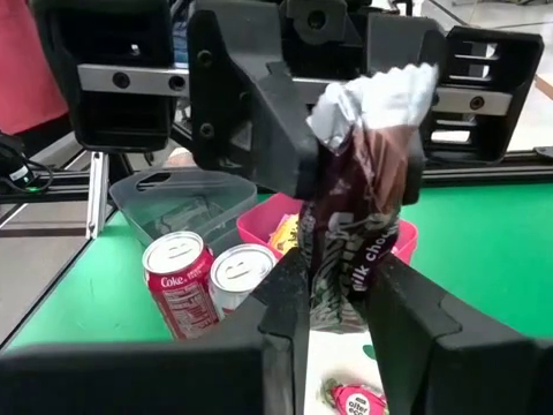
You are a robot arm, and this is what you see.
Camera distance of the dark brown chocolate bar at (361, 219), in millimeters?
78 millimeters
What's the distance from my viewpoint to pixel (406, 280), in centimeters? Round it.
8 centimeters
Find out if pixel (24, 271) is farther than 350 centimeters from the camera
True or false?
false
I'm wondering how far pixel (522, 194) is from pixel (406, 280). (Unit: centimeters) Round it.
56 centimeters
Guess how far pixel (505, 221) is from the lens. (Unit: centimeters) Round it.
49 centimeters
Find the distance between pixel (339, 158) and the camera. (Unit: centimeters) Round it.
7 centimeters
